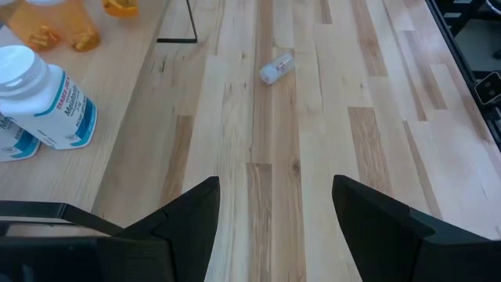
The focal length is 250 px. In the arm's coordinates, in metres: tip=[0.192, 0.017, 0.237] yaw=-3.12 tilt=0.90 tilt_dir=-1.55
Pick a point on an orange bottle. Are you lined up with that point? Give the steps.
Orange bottle: at (30, 27)
Spot straight below the gripper: (260, 261)
Error right in the picture ≈ -0.256 m
Error up in the picture ≈ 0.214 m
Picture right, in the arm's axes = (cos(yaw), sin(yaw)) = (cos(-3.12), sin(-3.12)) = (-1.000, -0.022)
Picture up, in the arm's axes = (-sin(yaw), cos(yaw)) = (0.022, -1.000)
Move = error right × picture right + error up × picture up = -0.256 × (-1.000, -0.022) + 0.214 × (0.022, -1.000) = (0.261, -0.208) m
Goal = tip + move = (0.192, 0.017) + (0.261, -0.208) = (0.453, -0.191) m
Distance to move = √(0.261² + (-0.208)²) = 0.334 m
Lined up (within 0.02 m)? 0.334 ≥ 0.02, so no
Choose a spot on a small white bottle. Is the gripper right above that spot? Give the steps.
Small white bottle: at (274, 70)
Spot straight below the gripper: (260, 261)
Error right in the picture ≈ 0.029 m
Error up in the picture ≈ 0.310 m
Picture right, in the arm's axes = (cos(yaw), sin(yaw)) = (cos(-3.12), sin(-3.12)) = (-1.000, -0.022)
Picture up, in the arm's axes = (-sin(yaw), cos(yaw)) = (0.022, -1.000)
Move = error right × picture right + error up × picture up = 0.029 × (-1.000, -0.022) + 0.310 × (0.022, -1.000) = (-0.022, -0.311) m
Goal = tip + move = (0.192, 0.017) + (-0.022, -0.311) = (0.170, -0.294) m
Distance to move = √((-0.022)² + (-0.311)²) = 0.312 m
Lined up (within 0.02 m)? 0.312 ≥ 0.02, so no
